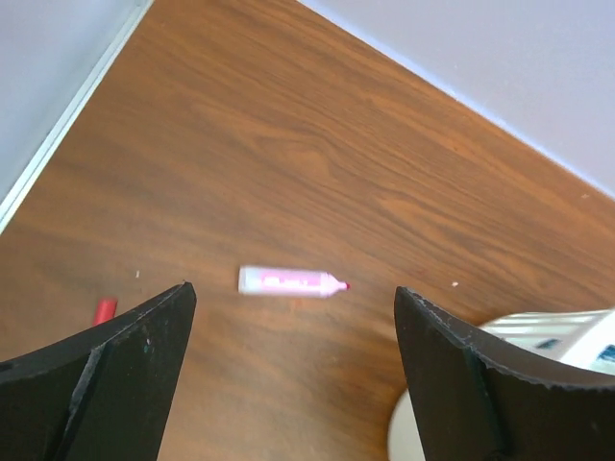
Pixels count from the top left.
Q1. Estimate the distance from the fingertips to the lilac-pink pen near [257, 280]. Answer in a sentence.
A1. Measured at the fingertips, my distance to the lilac-pink pen near [257, 280] is 177 mm.

